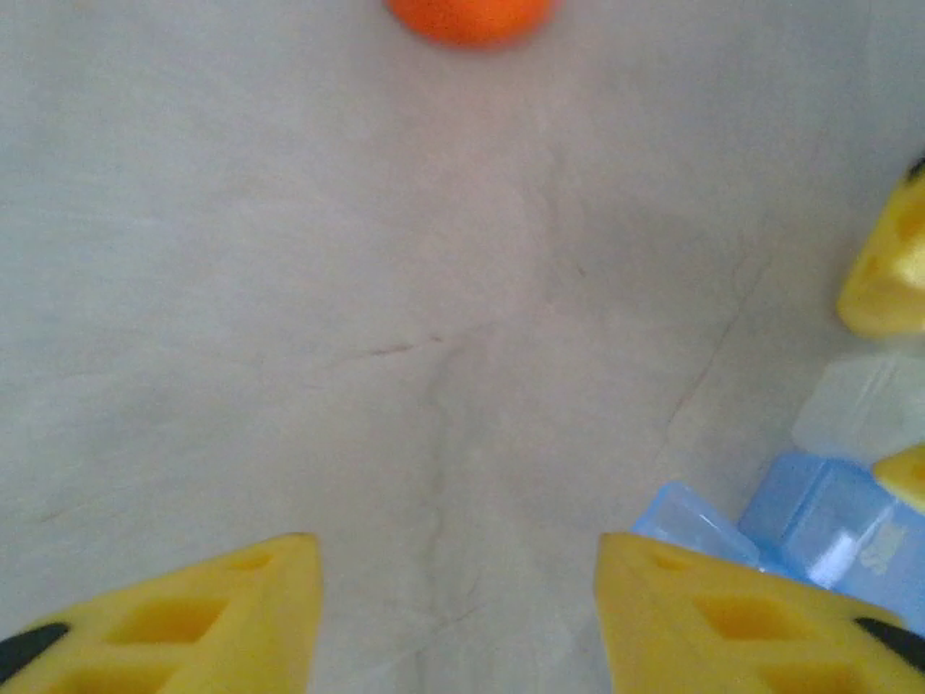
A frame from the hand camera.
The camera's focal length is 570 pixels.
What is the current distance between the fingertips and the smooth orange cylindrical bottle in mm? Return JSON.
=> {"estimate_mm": 127}
